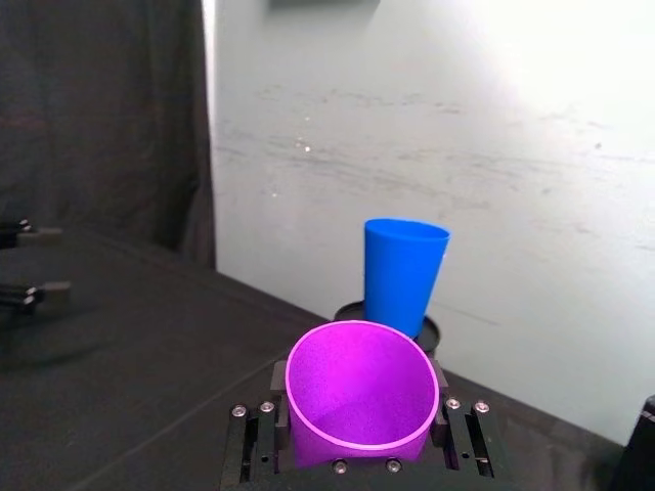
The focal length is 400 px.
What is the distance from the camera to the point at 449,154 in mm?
659

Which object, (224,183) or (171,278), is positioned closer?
(171,278)

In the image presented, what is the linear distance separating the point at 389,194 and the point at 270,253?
355mm

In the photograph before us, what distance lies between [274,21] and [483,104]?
47.5 centimetres

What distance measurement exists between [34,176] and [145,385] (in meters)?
0.58

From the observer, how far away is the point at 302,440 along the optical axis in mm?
129

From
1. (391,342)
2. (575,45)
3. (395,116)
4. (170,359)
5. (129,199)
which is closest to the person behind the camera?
(391,342)

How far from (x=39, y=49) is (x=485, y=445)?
0.89m

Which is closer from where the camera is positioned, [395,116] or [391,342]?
[391,342]

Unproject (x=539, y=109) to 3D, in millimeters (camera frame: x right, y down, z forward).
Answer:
(302, -194, 567)

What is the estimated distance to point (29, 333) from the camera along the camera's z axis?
1.406 feet

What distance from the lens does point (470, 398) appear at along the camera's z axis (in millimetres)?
399

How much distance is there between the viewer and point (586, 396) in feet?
1.99

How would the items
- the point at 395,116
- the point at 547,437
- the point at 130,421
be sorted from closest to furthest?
1. the point at 130,421
2. the point at 547,437
3. the point at 395,116

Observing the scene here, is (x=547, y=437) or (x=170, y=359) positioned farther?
(x=170, y=359)

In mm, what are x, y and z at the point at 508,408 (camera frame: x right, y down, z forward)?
(177, 158, 390)

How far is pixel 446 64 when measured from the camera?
0.63m

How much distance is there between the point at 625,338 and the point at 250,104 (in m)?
0.82

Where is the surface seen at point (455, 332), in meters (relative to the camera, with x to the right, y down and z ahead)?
(0.230, 0.154, 0.717)

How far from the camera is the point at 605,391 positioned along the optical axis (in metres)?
0.59

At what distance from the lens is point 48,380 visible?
36.3 centimetres

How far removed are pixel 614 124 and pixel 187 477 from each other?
0.62 m

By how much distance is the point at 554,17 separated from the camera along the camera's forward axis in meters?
0.54
